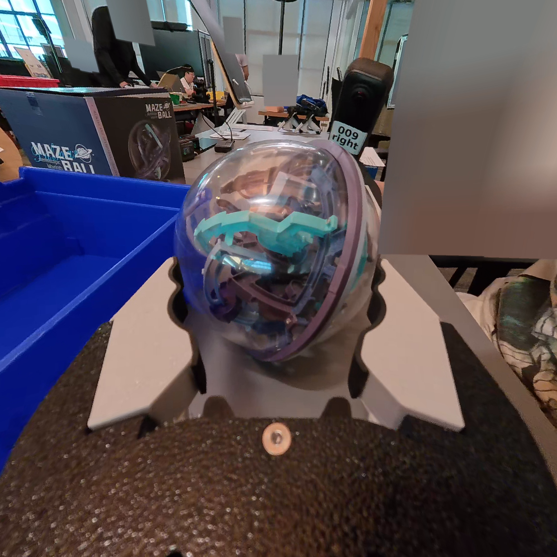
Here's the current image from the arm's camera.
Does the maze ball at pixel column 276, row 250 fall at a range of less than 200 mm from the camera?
Yes.
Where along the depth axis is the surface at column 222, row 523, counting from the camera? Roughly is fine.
39 mm.
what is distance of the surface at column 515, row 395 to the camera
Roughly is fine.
192 mm.
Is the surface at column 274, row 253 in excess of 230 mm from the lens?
No.
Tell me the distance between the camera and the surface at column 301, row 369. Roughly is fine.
199 mm.
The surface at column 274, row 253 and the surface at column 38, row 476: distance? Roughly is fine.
102 mm.
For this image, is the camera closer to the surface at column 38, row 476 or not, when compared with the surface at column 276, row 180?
Yes.
